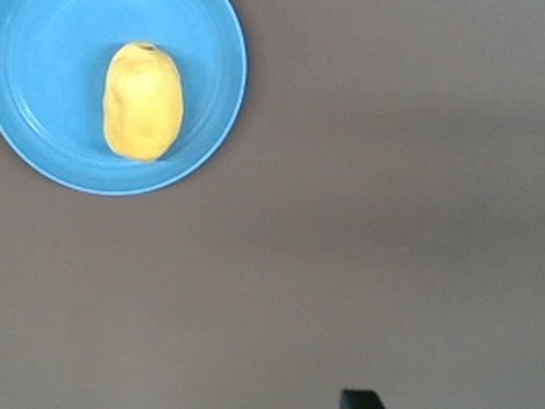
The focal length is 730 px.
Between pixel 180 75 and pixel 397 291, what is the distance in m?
0.267

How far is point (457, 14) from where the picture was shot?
1.876 ft

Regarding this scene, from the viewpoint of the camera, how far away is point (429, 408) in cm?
70.1

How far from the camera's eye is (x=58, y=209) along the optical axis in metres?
0.583

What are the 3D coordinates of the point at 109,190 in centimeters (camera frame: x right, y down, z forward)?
(-12.9, -1.1, 56.6)

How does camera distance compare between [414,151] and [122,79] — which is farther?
[414,151]

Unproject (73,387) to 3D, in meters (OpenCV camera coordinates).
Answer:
(-0.178, 0.163, 0.645)

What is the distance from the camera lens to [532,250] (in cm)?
65.5

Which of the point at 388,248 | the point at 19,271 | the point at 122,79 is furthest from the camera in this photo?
the point at 388,248

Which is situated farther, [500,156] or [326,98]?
[500,156]

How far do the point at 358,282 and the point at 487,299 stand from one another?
116 millimetres

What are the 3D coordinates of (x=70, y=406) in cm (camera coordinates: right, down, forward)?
(-18.3, 18.1, 65.2)

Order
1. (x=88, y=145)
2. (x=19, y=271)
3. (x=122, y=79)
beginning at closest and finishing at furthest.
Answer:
(x=122, y=79) < (x=88, y=145) < (x=19, y=271)

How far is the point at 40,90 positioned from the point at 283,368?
1.062ft

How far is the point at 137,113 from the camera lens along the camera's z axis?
1.669 feet

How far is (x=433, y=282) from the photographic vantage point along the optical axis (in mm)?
653

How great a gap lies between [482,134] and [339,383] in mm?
253

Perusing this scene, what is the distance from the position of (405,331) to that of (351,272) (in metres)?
0.077

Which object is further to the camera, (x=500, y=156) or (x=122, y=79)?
(x=500, y=156)

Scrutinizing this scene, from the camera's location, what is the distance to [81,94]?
549 mm

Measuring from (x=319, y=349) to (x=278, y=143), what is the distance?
195mm

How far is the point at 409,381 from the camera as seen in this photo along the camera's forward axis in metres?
0.687

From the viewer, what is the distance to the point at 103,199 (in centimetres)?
58.5
